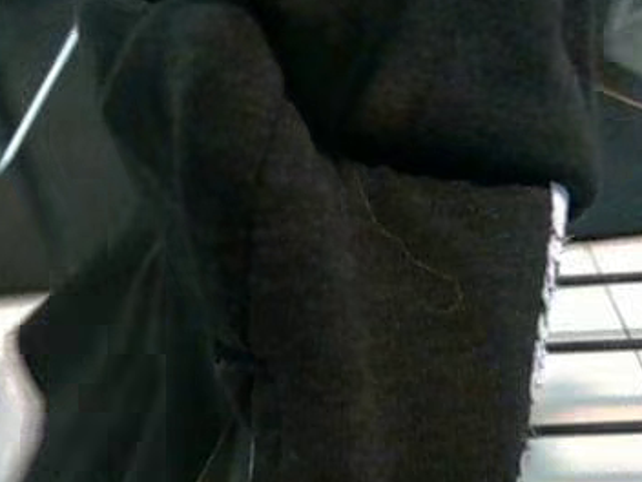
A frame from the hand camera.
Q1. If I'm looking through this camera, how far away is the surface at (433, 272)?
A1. The camera sees the surface at (433, 272) at a depth of 77 millimeters.

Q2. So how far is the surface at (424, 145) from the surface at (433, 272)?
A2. The distance from the surface at (424, 145) to the surface at (433, 272) is 16 millimeters.

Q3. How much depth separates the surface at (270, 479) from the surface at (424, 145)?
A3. Relative to the surface at (270, 479), the surface at (424, 145) is further back by 20 millimeters.

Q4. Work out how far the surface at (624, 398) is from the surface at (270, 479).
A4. The straight-line distance between the surface at (624, 398) and the surface at (270, 479) is 947 millimeters.

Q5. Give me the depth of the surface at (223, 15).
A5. The camera's distance to the surface at (223, 15) comes out to 74 millimeters.

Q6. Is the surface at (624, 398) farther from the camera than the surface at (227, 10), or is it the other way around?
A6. Measured from the camera, the farther of the surface at (624, 398) and the surface at (227, 10) is the surface at (624, 398).

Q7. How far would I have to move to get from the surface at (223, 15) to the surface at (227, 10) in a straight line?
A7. The estimated distance from the surface at (227, 10) to the surface at (223, 15) is 1 millimeter.

